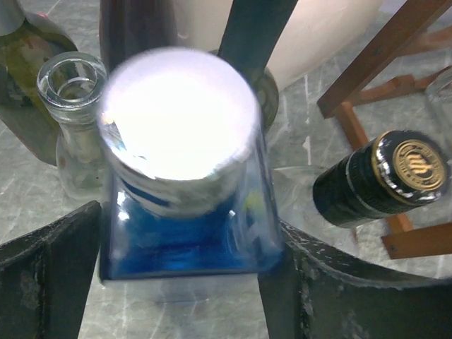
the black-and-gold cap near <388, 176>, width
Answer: About 3 centimetres across.
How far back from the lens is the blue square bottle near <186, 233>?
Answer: I'd say 12 centimetres.
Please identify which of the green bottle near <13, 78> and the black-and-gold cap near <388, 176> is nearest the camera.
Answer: I'd say the black-and-gold cap.
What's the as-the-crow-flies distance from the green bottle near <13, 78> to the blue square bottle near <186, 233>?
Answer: My estimate is 15 centimetres.
